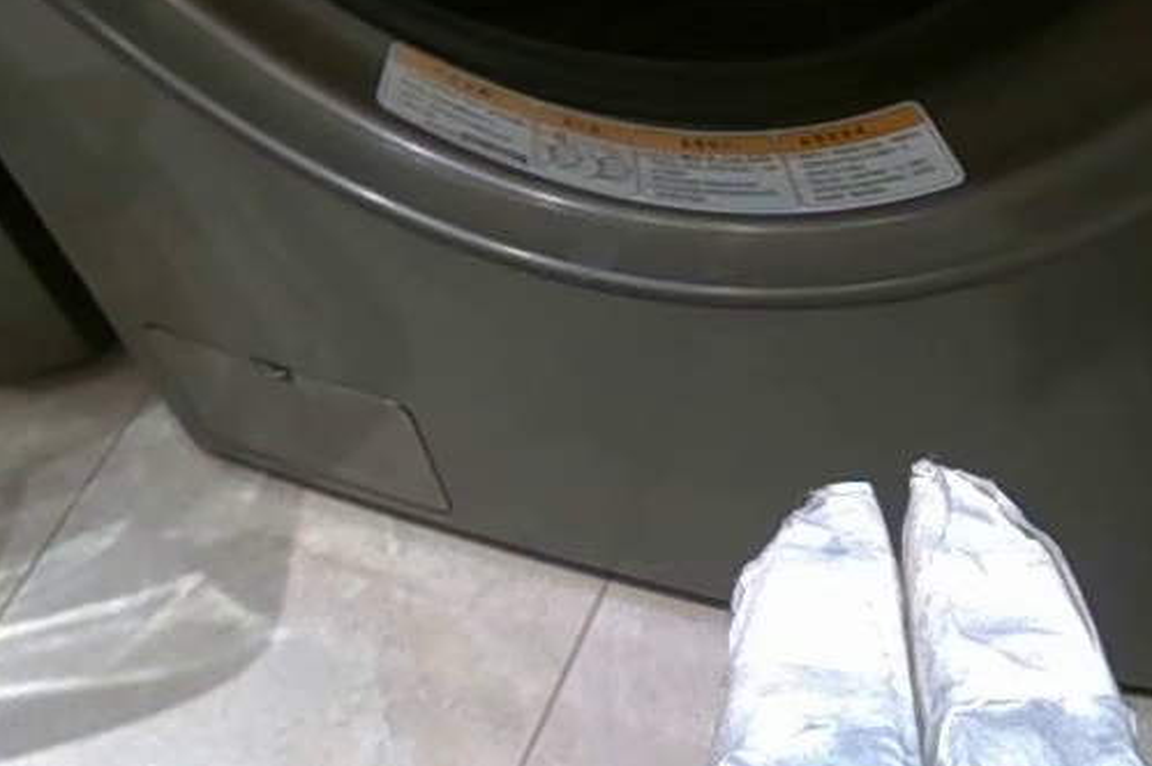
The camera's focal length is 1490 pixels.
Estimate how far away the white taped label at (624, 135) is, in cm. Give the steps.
Real size ≈ 24.0 cm
Opposite edges: (386, 109), (962, 174)
Size in the image = √((962 − 386)² + (174 − 109)²) = 580 px
Depth = focal length × real size ÷ size in the image = 1490 × 24.0 ÷ 580 = 61.7 cm
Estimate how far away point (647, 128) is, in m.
0.584
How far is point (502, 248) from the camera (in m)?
0.622
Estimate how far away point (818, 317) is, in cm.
60.2
